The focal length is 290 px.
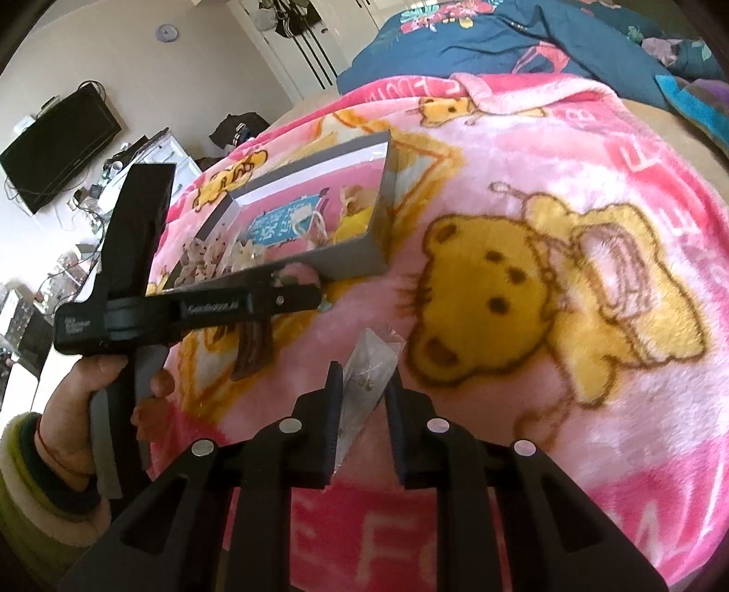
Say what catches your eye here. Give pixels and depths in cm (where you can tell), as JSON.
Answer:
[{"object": "clear jewelry packet", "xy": [368, 366]}, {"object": "pink blanket", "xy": [528, 147], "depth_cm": 24.5}]

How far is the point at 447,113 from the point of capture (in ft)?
1.234

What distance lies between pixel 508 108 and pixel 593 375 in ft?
1.293

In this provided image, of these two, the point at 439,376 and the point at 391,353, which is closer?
the point at 391,353

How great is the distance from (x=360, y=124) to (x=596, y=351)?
55.3 cm

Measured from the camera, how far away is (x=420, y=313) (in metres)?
0.189

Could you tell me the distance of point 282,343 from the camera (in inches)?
8.78

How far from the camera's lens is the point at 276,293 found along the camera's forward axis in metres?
0.180

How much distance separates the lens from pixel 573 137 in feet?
0.694

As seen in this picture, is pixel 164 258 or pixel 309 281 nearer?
pixel 309 281

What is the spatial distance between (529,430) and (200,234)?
472 millimetres

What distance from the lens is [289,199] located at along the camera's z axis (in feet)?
1.300

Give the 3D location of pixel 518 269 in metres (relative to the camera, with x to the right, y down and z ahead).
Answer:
(0.103, -0.018, 0.173)

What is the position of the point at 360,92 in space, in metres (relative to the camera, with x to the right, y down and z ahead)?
(-0.009, -0.446, 0.514)

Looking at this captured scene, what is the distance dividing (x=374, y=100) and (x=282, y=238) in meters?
0.395

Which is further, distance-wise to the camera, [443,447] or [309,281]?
[309,281]

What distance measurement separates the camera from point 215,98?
73.02 inches

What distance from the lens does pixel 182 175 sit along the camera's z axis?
1339 mm
